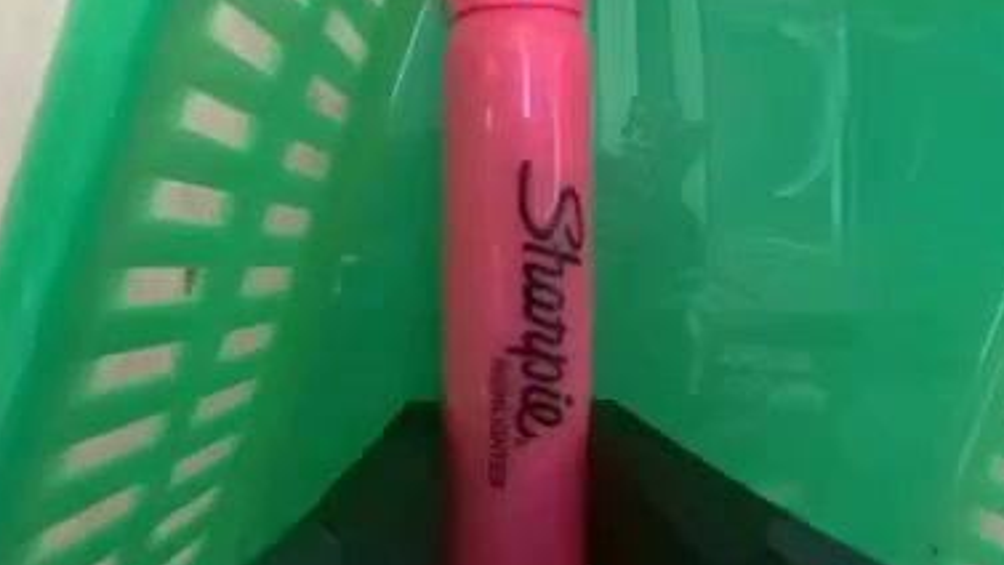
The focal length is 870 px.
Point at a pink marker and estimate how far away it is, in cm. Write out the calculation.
Position in the image: (512, 278)
Endpoints: (444, 276), (591, 277)
Apparent size = √((591 − 444)² + (277 − 276)²) = 147 px
Actual size ≈ 1.5 cm
Depth = focal length × actual size / apparent size = 870 × 1.5 / 147 = 8.9 cm
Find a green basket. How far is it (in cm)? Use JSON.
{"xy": [853, 145], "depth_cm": 11.1}
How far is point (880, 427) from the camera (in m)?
0.115
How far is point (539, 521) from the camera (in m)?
0.090
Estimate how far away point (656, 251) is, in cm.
11.2
